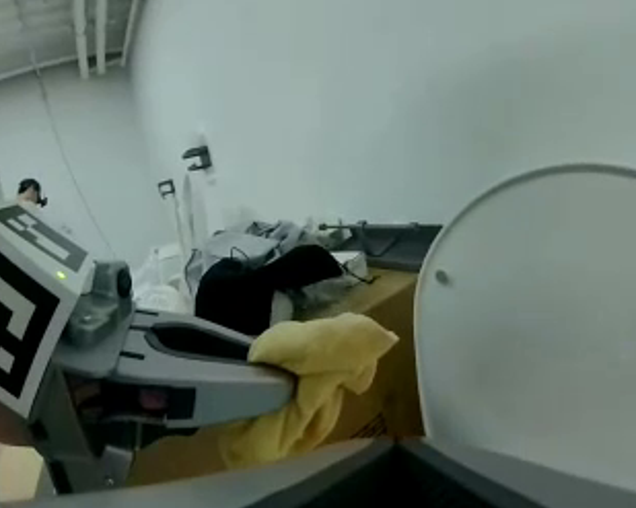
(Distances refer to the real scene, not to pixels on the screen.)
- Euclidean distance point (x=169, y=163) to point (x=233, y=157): 135.8 centimeters
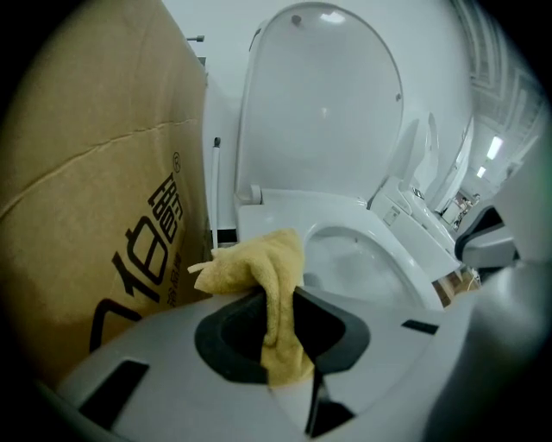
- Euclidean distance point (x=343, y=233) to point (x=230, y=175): 38.8 centimeters
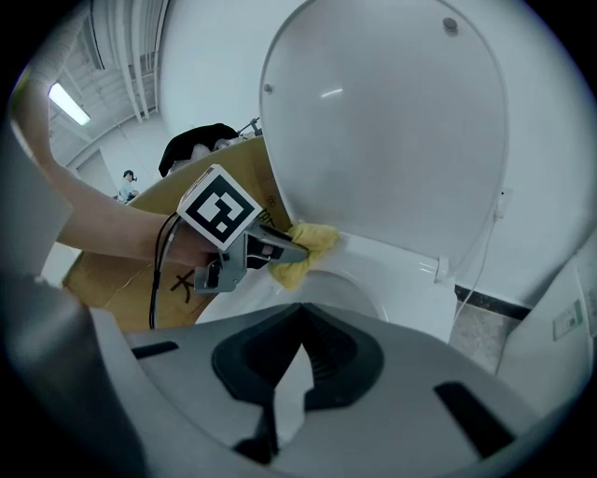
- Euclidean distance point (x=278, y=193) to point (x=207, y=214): 32.4 centimeters
